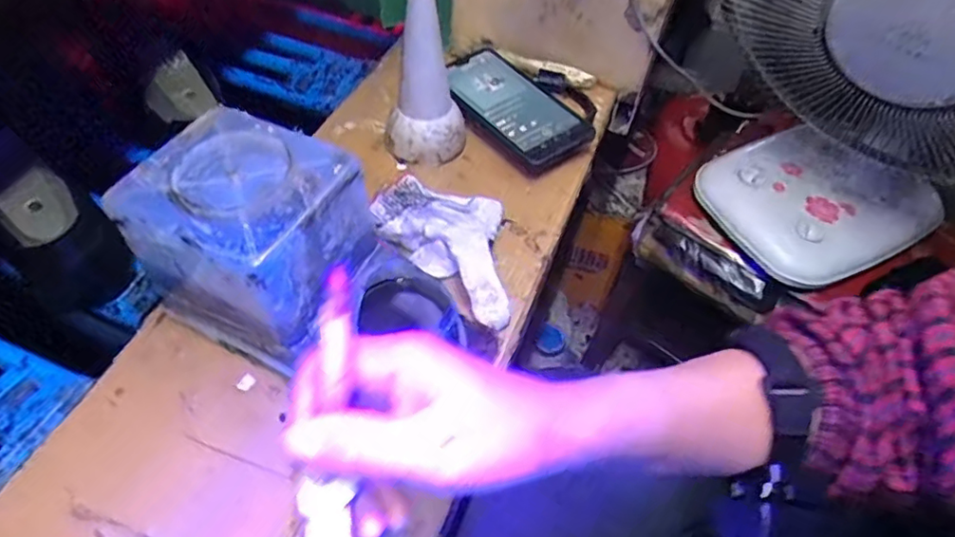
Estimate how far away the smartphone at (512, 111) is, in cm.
53.4
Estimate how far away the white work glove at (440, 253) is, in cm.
44.4
